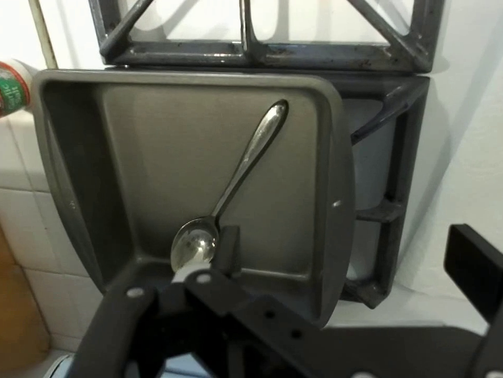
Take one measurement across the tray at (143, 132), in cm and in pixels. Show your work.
Real span: about 23.9 cm
Opposite edges: (51, 193), (354, 200)
Span in the image = sqrt((354 - 51)^2 + (200 - 193)^2) = 303 px
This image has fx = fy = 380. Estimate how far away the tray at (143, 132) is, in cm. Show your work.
Distance from the camera = focal length * real span / span in the image = 380 * 23.9 / 303 = 30.0 cm
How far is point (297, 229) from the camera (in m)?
0.344
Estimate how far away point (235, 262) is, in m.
0.138
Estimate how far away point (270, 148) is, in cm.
30.9
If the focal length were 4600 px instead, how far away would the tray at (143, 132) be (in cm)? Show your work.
Distance from the camera = focal length * real span / span in the image = 4600 * 23.9 / 303 = 362.8 cm
